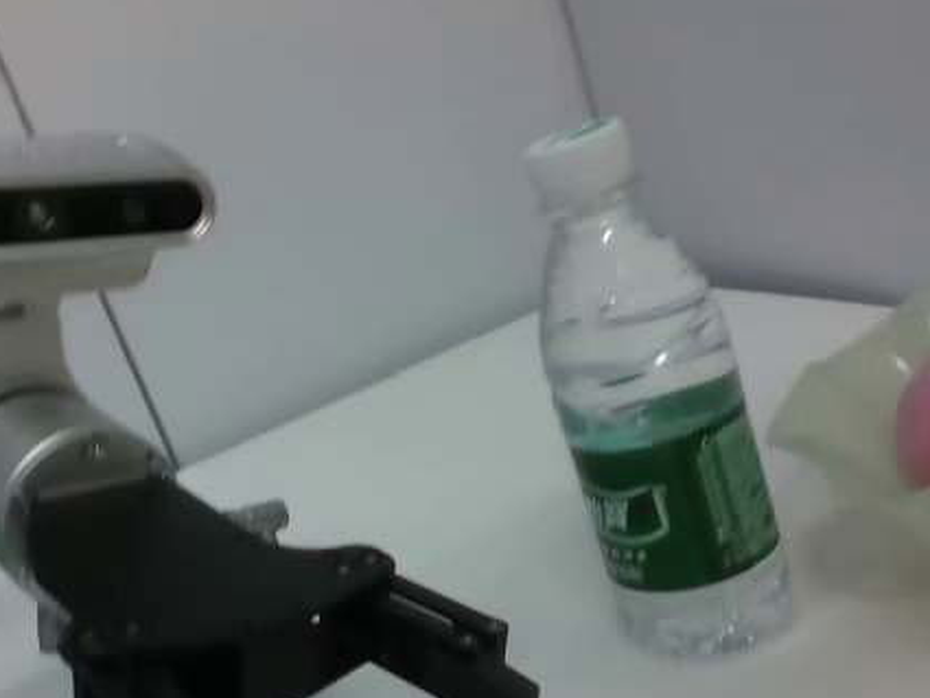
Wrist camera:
Hey, how wide's the bottle at pixel [655, 425]?
2.2 inches.
Work out which of the bottle at pixel [655, 425] and the plate at pixel [863, 403] is closer to the camera.
The bottle.
What size is the bottle at pixel [655, 425] along its longest edge?
6.9 inches.
